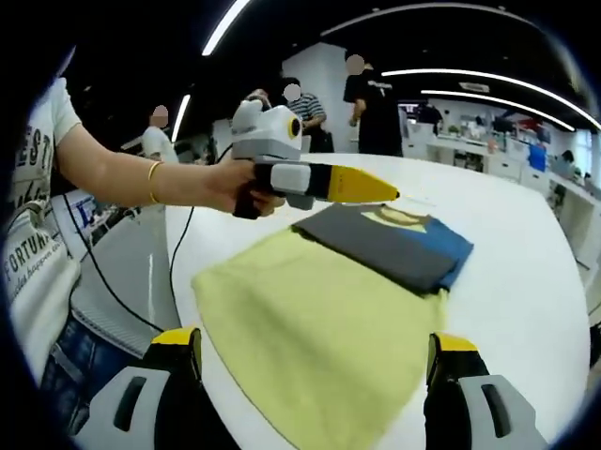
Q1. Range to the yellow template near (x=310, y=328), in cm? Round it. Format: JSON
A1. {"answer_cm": 21}

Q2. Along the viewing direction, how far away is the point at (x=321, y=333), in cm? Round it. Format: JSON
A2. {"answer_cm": 20}

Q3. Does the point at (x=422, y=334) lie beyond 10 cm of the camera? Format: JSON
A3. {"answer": true}

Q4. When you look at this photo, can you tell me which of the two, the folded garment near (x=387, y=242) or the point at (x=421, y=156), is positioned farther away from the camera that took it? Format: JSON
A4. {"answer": "point at (x=421, y=156)"}

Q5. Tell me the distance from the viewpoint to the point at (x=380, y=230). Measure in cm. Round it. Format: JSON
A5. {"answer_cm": 36}

